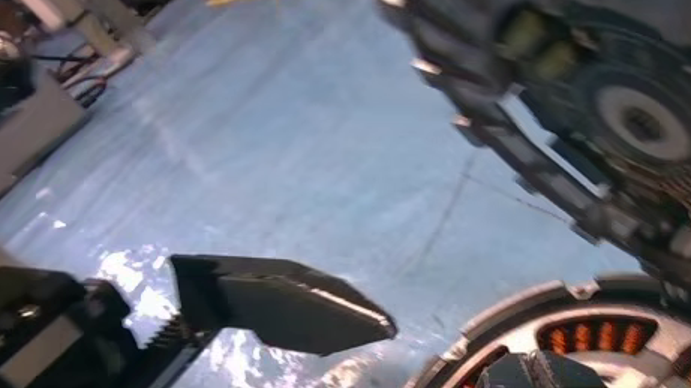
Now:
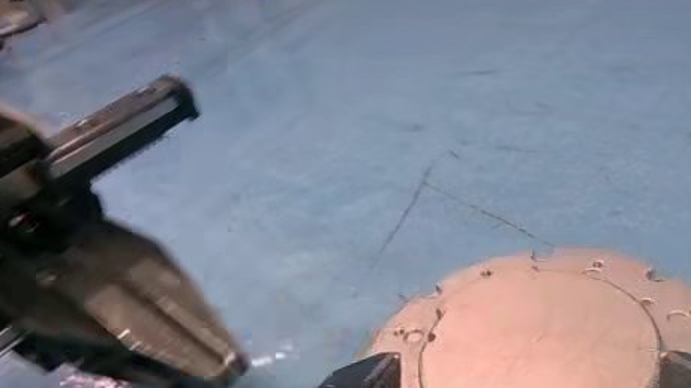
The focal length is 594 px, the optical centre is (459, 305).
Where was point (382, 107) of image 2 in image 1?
[427, 91]
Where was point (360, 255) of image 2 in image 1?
[400, 269]
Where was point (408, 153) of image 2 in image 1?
[451, 142]
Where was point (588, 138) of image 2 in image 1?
hidden
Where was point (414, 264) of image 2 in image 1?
[455, 275]
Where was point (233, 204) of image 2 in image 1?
[284, 222]
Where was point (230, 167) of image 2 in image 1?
[283, 181]
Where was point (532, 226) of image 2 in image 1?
hidden
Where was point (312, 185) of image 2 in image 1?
[357, 191]
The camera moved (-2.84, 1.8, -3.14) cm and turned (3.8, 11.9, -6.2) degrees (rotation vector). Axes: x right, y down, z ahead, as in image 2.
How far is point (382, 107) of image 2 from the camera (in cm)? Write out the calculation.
In image 1: (427, 91)
Lens distortion: small
Corrected for the turn = (427, 91) rotated by (-3.8, -11.9, 6.2) degrees = (324, 120)
Disparity in x = 324 − 382 = -58 px
Pixels from centre = 324 − 459 = -135 px
Depth = (focal length × move right − pixels from centre × move ahead) ÷ disparity = (594 × (-2.84) − (-135) × (-3.14)) ÷ (-58) = (-1686.96 − 423.9) ÷ (-58) = -2110.86 ÷ (-58) = 36.4 cm
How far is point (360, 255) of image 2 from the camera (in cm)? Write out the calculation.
In image 1: (400, 269)
Lens distortion: small
Corrected for the turn = (400, 269) rotated by (-3.8, -11.9, 6.2) degrees = (274, 295)
Disparity in x = 274 − 360 = -86 px
Pixels from centre = 274 − 459 = -185 px
Depth = (focal length × move right − pixels from centre × move ahead) ÷ disparity = (594 × (-2.84) − (-185) × (-3.14)) ÷ (-86) = (-1686.96 − 580.9) ÷ (-86) = -2267.86 ÷ (-86) = 26.4 cm
